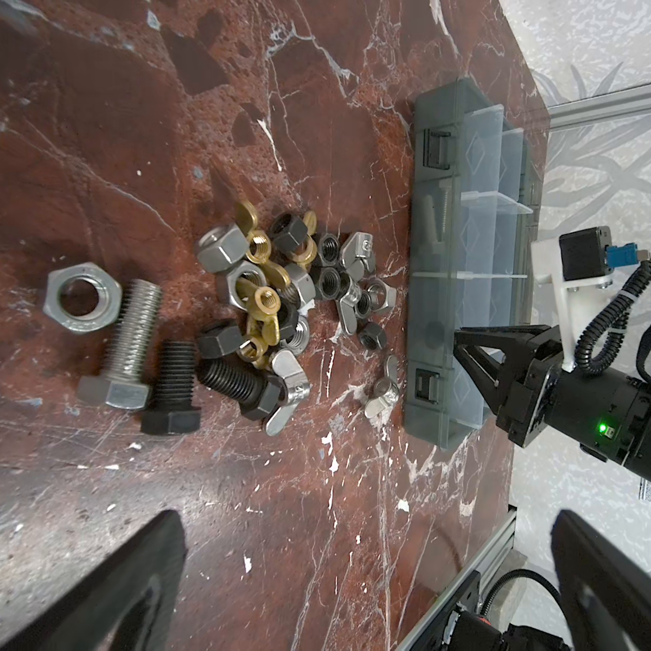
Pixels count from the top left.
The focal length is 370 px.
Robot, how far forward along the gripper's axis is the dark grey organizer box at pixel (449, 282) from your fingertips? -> Roughly 23.3 centimetres ahead of the tips.
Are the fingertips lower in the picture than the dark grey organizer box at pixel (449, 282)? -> Yes.
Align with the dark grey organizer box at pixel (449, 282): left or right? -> Right, judging by the image.
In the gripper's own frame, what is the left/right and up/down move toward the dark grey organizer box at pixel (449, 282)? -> Go 6.9 centimetres to the right and 2.4 centimetres down.
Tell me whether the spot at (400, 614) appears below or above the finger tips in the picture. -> In the picture, the spot at (400, 614) is below the finger tips.
